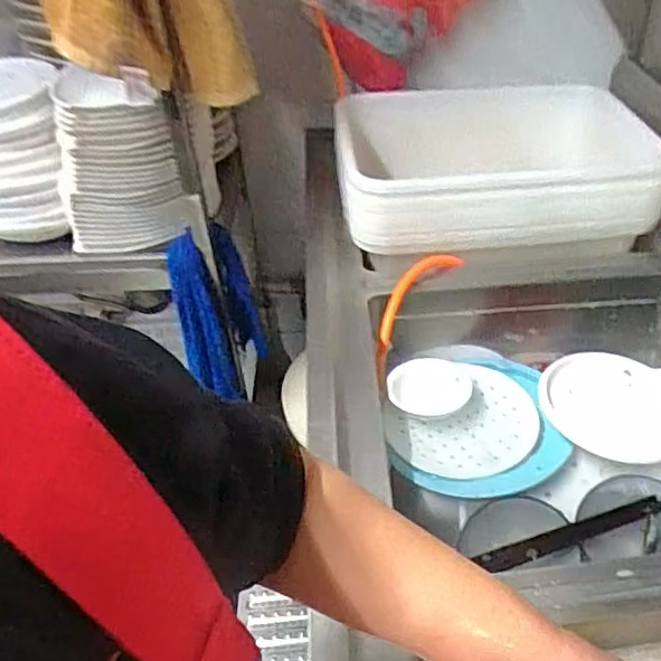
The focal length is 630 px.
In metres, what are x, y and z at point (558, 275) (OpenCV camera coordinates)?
(0.361, -0.080, 0.981)

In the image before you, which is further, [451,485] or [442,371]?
[442,371]

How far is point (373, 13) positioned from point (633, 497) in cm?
105.8

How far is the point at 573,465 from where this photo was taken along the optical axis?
739 mm

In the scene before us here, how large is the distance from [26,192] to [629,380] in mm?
959

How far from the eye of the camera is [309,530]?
0.390 meters

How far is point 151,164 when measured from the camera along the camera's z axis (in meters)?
1.053

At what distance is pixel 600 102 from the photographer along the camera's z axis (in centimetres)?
126.9

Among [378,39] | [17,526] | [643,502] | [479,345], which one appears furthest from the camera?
[378,39]

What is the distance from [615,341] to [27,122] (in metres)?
0.948

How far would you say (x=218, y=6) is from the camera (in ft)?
3.182

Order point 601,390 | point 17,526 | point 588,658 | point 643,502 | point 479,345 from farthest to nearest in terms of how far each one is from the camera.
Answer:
point 479,345, point 601,390, point 643,502, point 588,658, point 17,526

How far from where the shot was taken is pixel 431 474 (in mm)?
766

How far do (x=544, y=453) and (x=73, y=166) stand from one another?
80.1 centimetres

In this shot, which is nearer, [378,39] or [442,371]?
[442,371]

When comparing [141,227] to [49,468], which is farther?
[141,227]

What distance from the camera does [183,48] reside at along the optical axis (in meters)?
1.056

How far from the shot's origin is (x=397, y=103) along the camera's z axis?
1.357m

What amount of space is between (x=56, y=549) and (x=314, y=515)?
189 mm

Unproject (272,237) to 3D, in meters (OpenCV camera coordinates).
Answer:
(-0.126, -0.207, 1.672)

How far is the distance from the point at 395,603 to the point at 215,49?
876 millimetres

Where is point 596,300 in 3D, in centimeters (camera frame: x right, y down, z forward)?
(42.9, -4.5, 98.6)

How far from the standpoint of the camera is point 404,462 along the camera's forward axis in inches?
30.41
